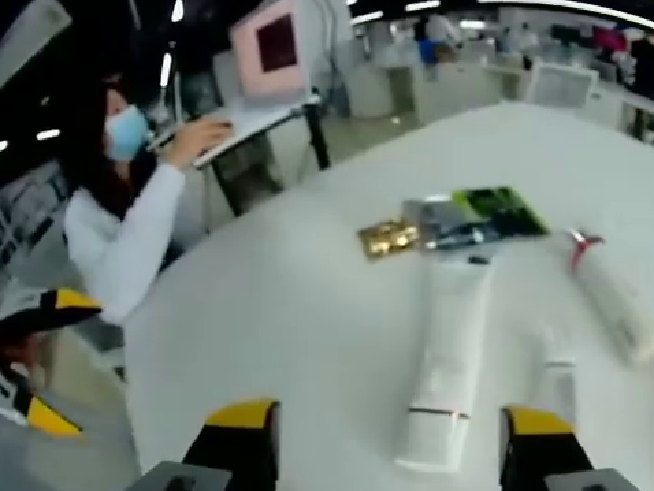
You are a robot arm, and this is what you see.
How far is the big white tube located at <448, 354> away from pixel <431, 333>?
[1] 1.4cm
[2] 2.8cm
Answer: 2
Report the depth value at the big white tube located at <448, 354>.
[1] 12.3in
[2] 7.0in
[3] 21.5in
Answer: 2
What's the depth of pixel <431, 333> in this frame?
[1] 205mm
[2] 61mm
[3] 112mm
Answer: 1
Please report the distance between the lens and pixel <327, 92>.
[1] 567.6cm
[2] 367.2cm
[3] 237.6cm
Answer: 2
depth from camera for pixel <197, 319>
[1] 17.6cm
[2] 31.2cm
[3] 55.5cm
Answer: 2
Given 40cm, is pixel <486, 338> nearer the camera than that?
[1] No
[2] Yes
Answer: 2
